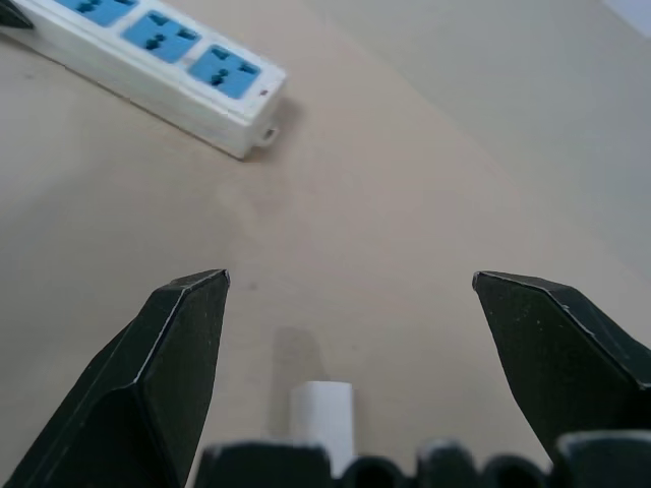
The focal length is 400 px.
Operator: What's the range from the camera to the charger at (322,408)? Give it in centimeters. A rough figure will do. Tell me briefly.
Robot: The charger at (322,408) appears at a camera distance of 17cm.
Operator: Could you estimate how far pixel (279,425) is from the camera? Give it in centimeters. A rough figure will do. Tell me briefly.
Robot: Seen from the camera, pixel (279,425) lies at a depth of 19cm.
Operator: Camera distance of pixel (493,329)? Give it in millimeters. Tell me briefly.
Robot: Measured from the camera, pixel (493,329) is 94mm away.
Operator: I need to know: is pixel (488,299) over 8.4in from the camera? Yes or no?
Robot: No
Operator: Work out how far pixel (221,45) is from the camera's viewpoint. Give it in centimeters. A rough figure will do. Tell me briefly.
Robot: The depth of pixel (221,45) is 24cm.
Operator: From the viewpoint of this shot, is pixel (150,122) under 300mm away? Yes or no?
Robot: Yes
